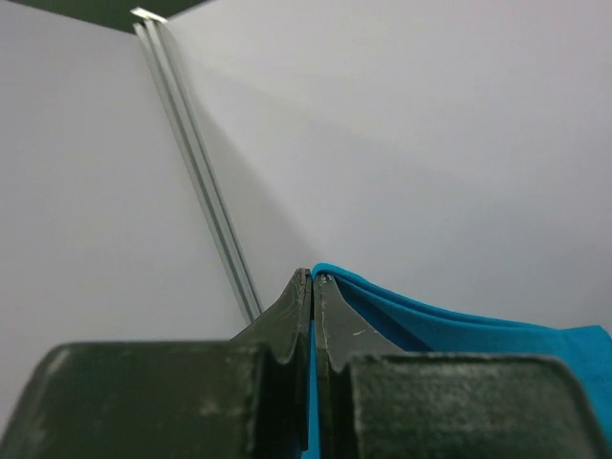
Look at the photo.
Ranking the spot at pixel (495, 289) and the spot at pixel (39, 139) by depth, the farther comes out as the spot at pixel (495, 289).
Ranking the spot at pixel (416, 58) and the spot at pixel (274, 159) by depth, the farther comes out as the spot at pixel (274, 159).
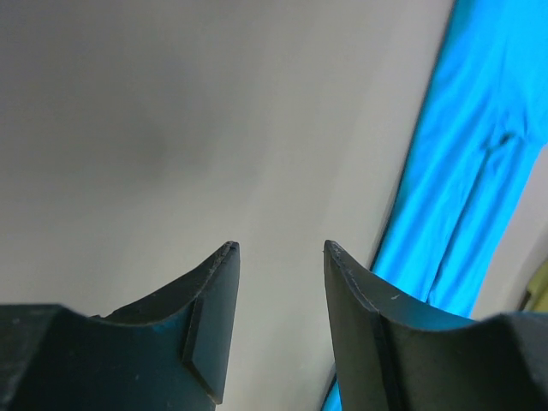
Ranking the spot at pixel (105, 188) and the spot at pixel (475, 274) by depth, the farther comes out as the spot at pixel (475, 274).
Ranking the spot at pixel (457, 193) and the spot at pixel (98, 217) by depth, the farther comes out as the spot at pixel (457, 193).
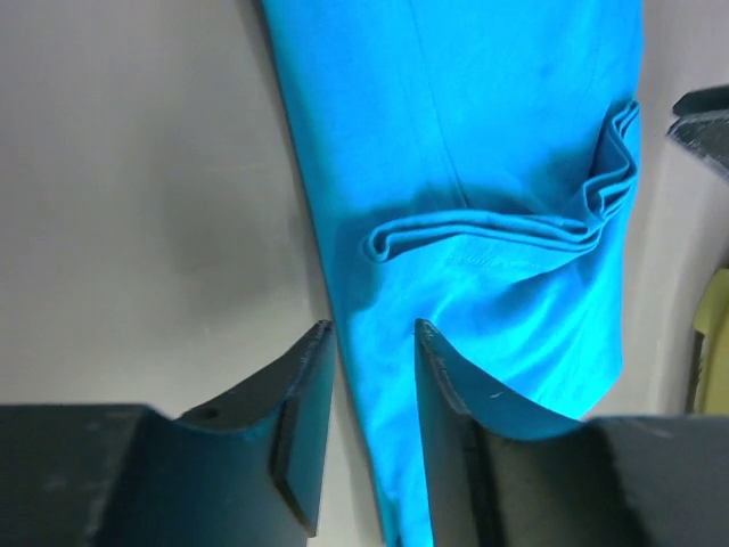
Ranking the spot at pixel (410, 407) and the spot at pixel (366, 113) by depth, the farther comes out as the spot at pixel (410, 407).
Ranking the spot at pixel (190, 218) and the spot at pixel (411, 144) by depth, the farther comes out as the spot at pixel (411, 144).
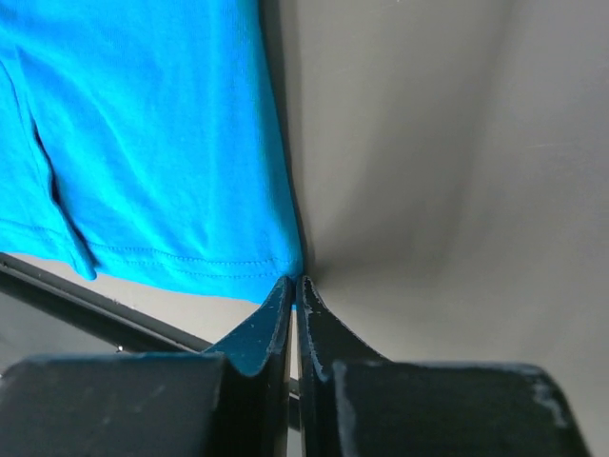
Ranking the spot at pixel (560, 54) and the spot at pixel (389, 142) by depth, the farther comes out as the spot at pixel (389, 142).
